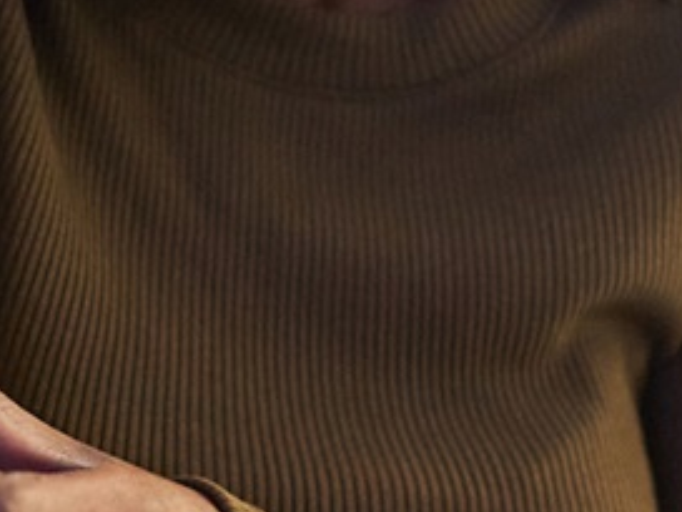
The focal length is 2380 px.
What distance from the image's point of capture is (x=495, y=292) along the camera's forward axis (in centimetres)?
116

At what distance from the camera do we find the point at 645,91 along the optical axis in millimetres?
1238

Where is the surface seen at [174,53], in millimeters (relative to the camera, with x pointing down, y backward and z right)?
(-95, -1134, -78)

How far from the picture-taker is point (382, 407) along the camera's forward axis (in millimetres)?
1120

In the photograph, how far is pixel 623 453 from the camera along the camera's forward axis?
1208mm

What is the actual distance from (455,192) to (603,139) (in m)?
0.09

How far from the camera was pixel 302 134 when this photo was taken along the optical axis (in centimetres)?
115

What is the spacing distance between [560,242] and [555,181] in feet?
0.11

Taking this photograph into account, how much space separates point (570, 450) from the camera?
117 centimetres

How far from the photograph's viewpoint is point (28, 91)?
105cm

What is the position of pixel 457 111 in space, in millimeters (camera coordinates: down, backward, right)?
(-69, -1197, 54)

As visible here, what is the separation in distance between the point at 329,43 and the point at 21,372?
0.24m

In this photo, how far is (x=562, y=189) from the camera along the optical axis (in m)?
1.19

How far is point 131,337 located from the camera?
106 centimetres

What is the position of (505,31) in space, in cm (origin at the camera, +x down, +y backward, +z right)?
(-11, -122, 8)
